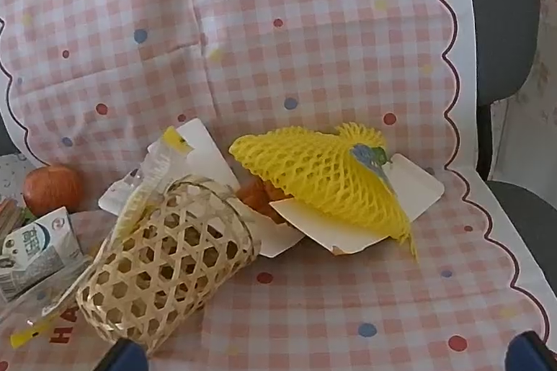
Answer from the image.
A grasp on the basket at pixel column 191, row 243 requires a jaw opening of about 7cm.
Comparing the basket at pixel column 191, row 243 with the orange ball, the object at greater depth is the orange ball.
